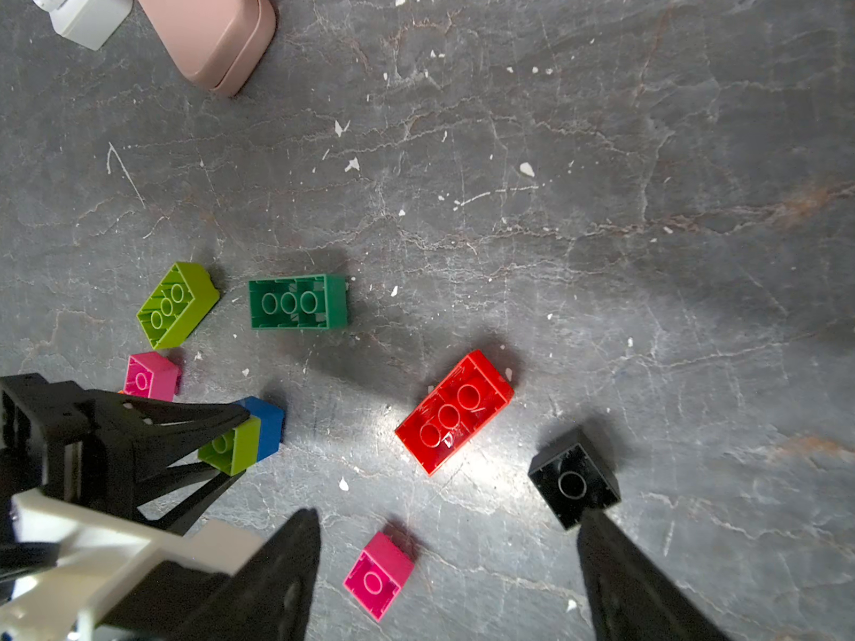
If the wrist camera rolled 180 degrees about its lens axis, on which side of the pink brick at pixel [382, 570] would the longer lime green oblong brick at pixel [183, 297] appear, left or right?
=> right
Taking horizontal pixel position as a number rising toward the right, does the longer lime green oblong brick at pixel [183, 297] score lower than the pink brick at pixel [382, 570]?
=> yes
